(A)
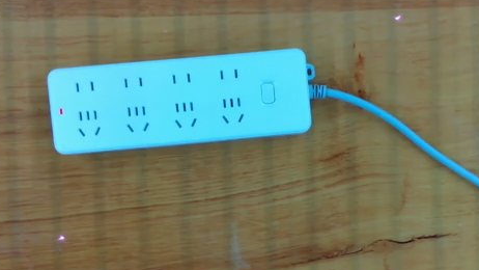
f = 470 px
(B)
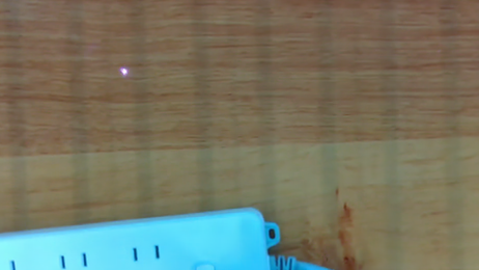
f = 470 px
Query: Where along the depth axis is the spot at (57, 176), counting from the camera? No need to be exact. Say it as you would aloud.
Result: twelve inches
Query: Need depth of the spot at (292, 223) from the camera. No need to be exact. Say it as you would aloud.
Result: twelve inches
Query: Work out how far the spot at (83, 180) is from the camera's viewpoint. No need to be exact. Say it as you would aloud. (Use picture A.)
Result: eighteen inches
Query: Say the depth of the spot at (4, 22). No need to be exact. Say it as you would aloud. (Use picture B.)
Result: twelve inches
